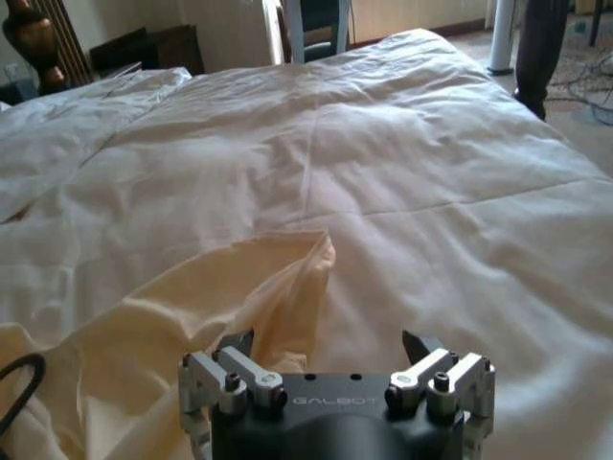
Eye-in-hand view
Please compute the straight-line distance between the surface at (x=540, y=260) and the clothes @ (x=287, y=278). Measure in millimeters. Roughly 249 millimeters.
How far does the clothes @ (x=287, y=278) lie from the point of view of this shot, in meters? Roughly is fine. Approximately 0.30 meters.
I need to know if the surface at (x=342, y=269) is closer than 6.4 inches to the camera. no
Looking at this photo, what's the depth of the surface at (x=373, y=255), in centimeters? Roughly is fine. 36 centimeters from the camera.
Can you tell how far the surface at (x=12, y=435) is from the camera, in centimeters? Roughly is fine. That's 28 centimeters.
